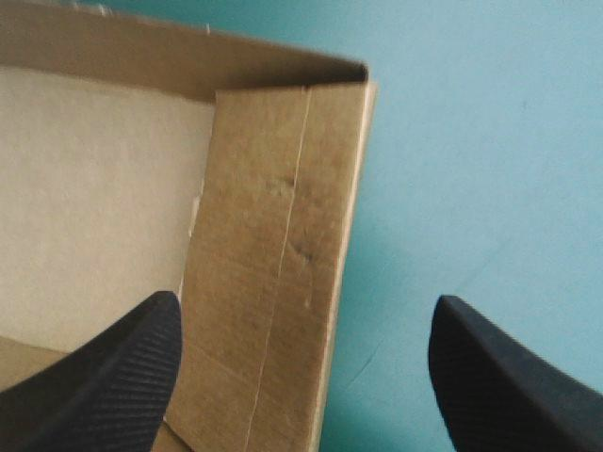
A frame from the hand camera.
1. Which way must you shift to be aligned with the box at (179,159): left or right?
Left
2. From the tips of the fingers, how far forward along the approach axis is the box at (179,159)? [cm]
17.3 centimetres
